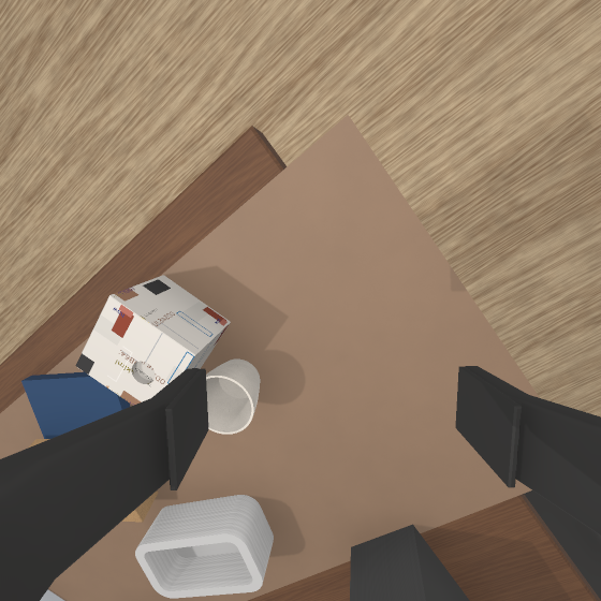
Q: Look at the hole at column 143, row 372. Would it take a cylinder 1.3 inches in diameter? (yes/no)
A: No.
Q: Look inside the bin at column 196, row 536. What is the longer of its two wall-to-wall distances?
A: Roughly 3.6 inches.
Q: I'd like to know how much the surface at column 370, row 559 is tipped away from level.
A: Roughly 90 deg.
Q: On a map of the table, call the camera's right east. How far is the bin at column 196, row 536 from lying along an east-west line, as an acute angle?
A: Roughly 20 deg.
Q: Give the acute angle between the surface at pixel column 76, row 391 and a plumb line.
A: Roughly 90 deg.
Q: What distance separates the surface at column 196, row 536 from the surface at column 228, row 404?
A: Roughly 4.6 inches.
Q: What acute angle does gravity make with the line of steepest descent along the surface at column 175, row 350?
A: Roughly 89 deg.
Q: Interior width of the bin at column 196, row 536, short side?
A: Roughly 1.8 inches.
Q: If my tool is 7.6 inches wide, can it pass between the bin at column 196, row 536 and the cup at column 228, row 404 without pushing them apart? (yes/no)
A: No.
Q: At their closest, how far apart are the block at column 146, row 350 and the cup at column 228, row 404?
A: Roughly 0.3 inches.
